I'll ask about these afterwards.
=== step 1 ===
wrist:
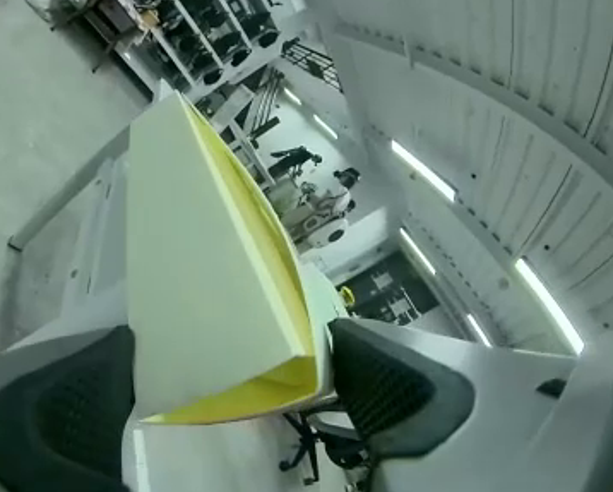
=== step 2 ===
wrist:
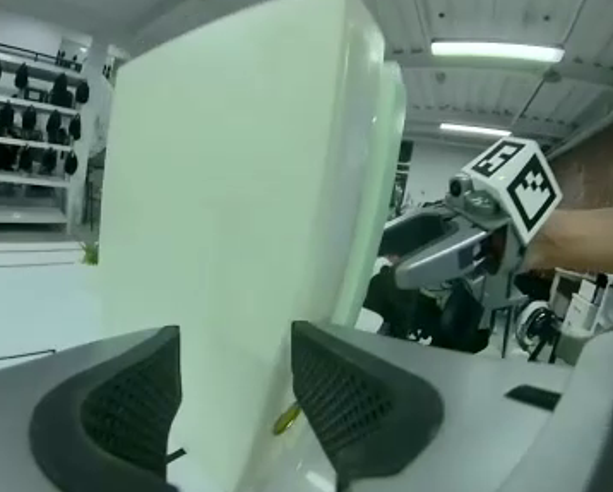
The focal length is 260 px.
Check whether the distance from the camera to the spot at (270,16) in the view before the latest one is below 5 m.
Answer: Yes.
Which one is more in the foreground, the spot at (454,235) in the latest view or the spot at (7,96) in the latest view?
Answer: spot at (454,235) in the latest view
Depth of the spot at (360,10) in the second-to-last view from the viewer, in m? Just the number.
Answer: 2.57
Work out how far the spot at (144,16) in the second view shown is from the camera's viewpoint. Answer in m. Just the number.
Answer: 2.01
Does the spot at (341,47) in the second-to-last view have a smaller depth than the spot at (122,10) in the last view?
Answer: No.
